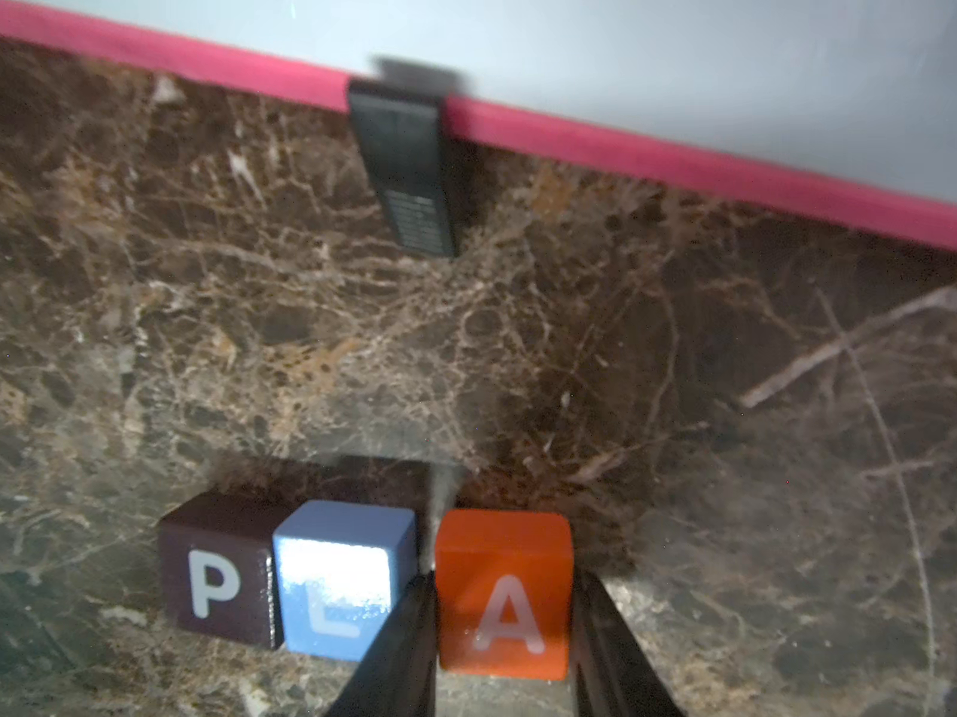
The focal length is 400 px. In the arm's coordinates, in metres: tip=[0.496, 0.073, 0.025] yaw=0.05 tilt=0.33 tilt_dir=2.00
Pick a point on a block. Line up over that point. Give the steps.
Block: pixel (503, 589)
Going straight down, the gripper lands at: (500, 597)
Gap right in the picture: about 0.001 m
Gap up in the picture: about 0.010 m
Picture right, in the arm's axes = (cos(yaw), sin(yaw)) = (cos(0.05), sin(0.05)) = (0.999, 0.050)
Picture up, in the arm's axes = (-sin(yaw), cos(yaw)) = (-0.050, 0.999)
Move = gap right * picture right + gap up * picture up = 0.001 * (0.999, 0.050) + 0.010 * (-0.050, 0.999) = (0.000, 0.010) m
Goal = tip + move = (0.496, 0.073) + (0.000, 0.010) = (0.496, 0.083) m
Distance to move = sqrt(0.000^2 + 0.010^2) = 0.010 m
Already lined up (within 0.02 m)? 0.010 < 0.02, so yes
